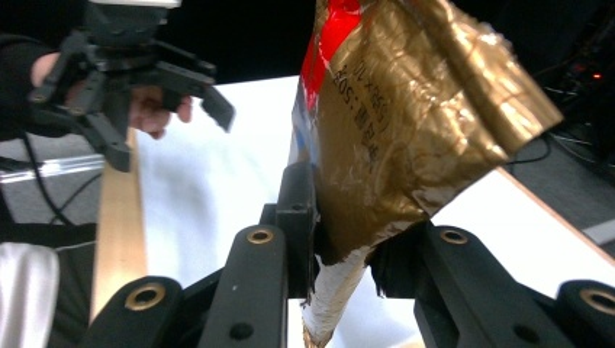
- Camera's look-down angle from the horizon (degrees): 43 deg
